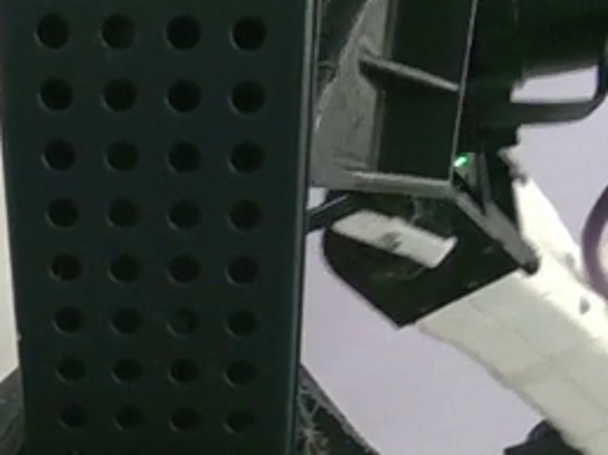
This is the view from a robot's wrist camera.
What's the range from the camera to the spot at [29, 109]?
1. 5.1 centimeters
2. 12.8 centimeters
3. 8.1 centimeters
=> 3.
So how far away from us is the spot at [214, 191] in this picture?
1. 8.5 centimeters
2. 3.9 centimeters
3. 5.7 centimeters
4. 12.5 centimeters
=> 1.
Is the spot at [294, 313] nearer the camera than the spot at [369, 252] is?
1. No
2. Yes
=> 2.
what depth is the spot at [156, 242] at
1. 4.4 centimeters
2. 8.6 centimeters
3. 2.3 centimeters
=> 2.
Please report the distance between the lens and the spot at [261, 233].
1. 8.6 centimeters
2. 4.1 centimeters
3. 5.9 centimeters
=> 1.
So how far away from us is the spot at [88, 291] in this picture?
1. 2.7 centimeters
2. 4.9 centimeters
3. 8.8 centimeters
=> 3.
need distance the spot at [369, 252] to the spot at [214, 191]
1. 15.6 centimeters
2. 9.1 centimeters
3. 5.3 centimeters
4. 26.7 centimeters
=> 4.
